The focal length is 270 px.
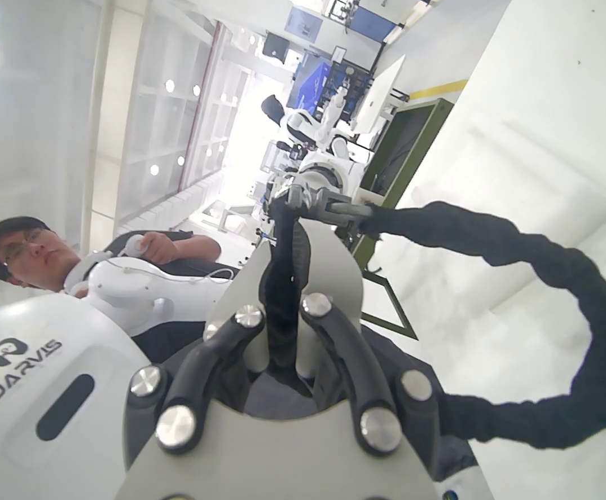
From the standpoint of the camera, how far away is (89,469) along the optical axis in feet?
0.74

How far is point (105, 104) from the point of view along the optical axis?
367.6 centimetres

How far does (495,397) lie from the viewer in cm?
27.6

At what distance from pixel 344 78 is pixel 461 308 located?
14.818ft

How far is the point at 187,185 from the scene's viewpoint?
610.1 centimetres

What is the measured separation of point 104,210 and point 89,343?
5213 mm

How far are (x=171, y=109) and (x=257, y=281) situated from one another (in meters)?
6.22

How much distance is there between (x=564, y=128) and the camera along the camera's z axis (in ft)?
1.00

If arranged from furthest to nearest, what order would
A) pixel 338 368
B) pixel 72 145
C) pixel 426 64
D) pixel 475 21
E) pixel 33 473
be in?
1. pixel 72 145
2. pixel 426 64
3. pixel 475 21
4. pixel 33 473
5. pixel 338 368

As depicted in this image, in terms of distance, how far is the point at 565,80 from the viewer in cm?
32.2

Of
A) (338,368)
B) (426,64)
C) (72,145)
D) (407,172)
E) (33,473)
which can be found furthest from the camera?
(72,145)

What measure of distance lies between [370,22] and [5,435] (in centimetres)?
616.8

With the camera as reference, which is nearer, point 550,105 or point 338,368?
point 338,368

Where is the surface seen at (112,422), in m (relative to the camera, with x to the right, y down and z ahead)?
(-0.200, 0.183, 0.261)

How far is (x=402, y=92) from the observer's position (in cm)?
338.3

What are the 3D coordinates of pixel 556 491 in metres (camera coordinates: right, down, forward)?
(0.193, 0.183, 0.193)

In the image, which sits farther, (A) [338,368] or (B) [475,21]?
(B) [475,21]

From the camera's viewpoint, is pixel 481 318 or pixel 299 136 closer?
pixel 481 318

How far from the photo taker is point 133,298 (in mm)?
433

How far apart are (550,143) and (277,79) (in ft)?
20.46

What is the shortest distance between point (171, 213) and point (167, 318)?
5.88m

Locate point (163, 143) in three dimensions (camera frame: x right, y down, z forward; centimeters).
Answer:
(-283.8, -217.9, 526.7)

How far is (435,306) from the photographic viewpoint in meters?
0.41
